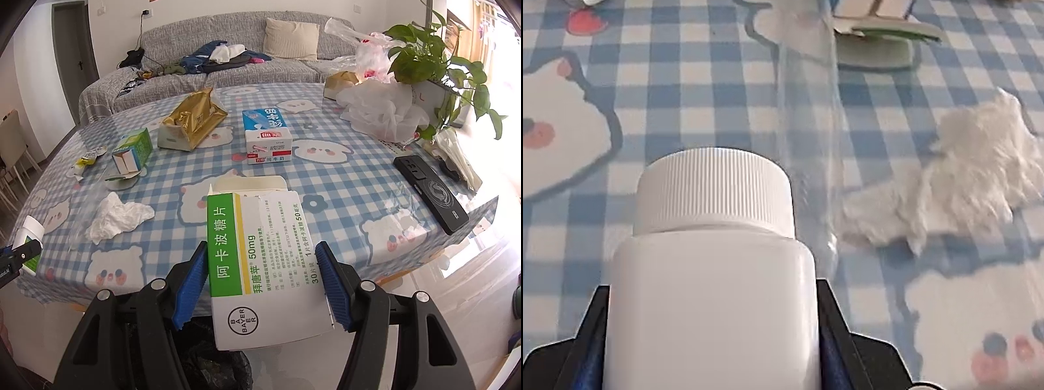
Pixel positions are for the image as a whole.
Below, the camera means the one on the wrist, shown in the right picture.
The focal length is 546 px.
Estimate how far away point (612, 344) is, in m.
0.093
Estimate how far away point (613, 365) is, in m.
0.090
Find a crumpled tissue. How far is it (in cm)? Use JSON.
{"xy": [963, 183], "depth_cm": 19.2}
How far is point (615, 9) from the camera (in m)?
0.283
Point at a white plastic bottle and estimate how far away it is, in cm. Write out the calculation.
Location: (709, 350)
Endpoints: (608, 315), (818, 315)
Span in the image = 818 - 608 = 210 px
Actual span ≈ 3.8 cm
Distance from the camera = focal length × actual span / span in the image = 546 × 3.8 / 210 = 9.9 cm
